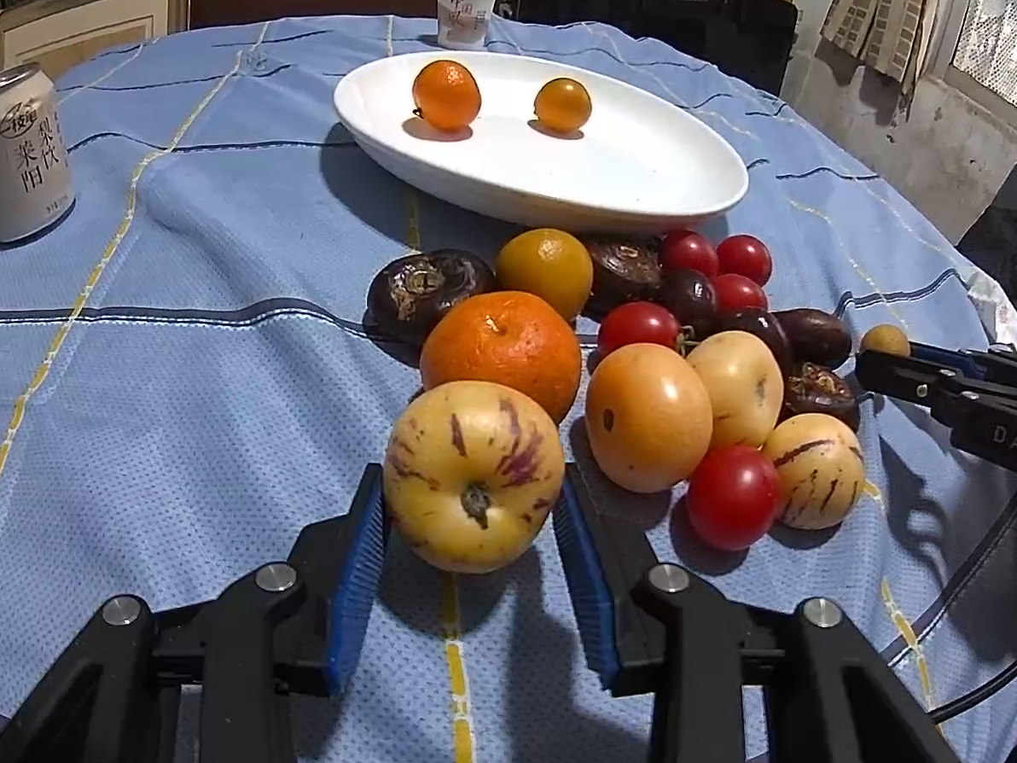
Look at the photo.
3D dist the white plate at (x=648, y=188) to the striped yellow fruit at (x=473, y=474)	0.254 metres
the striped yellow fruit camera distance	0.098 metres
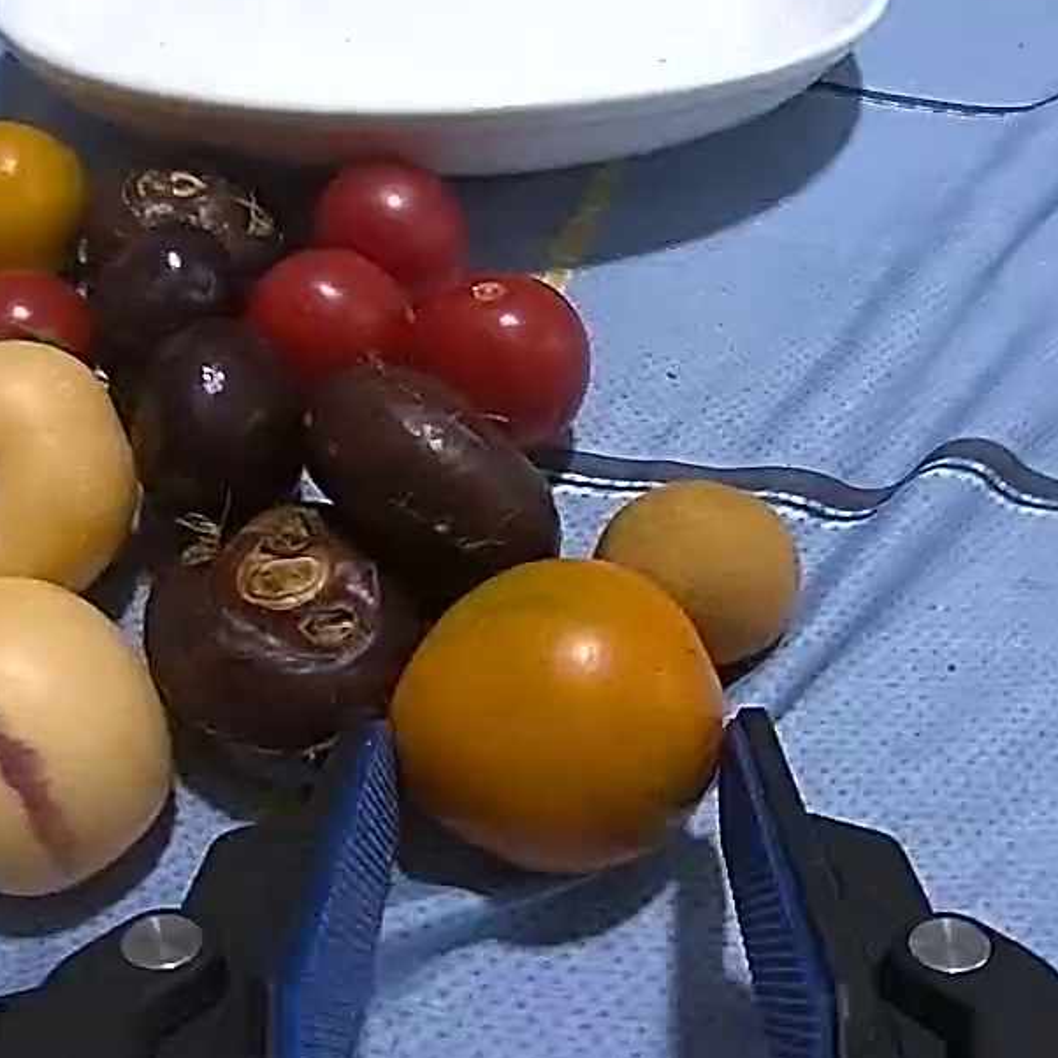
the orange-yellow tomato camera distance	0.112 metres
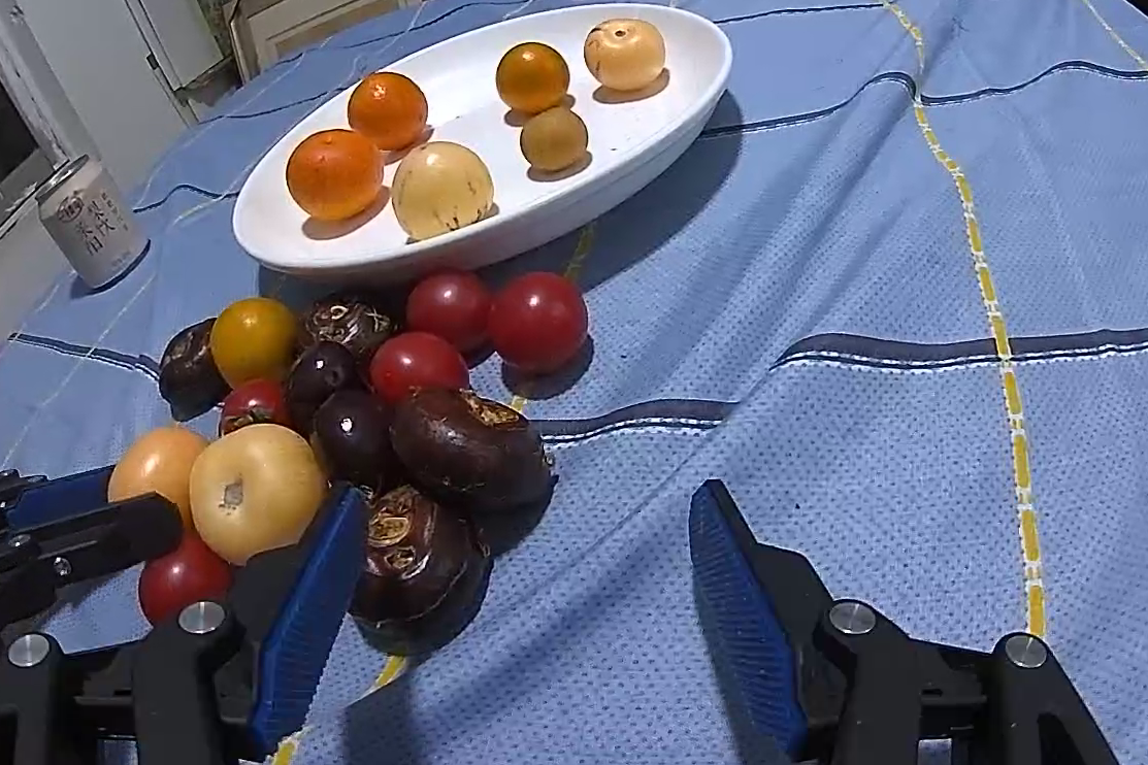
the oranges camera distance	0.274 metres
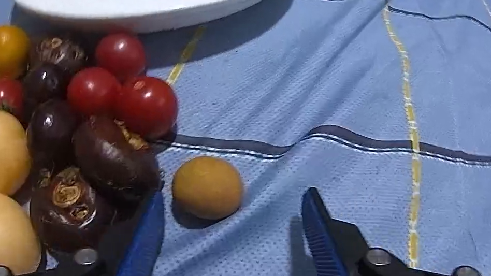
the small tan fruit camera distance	0.117 metres
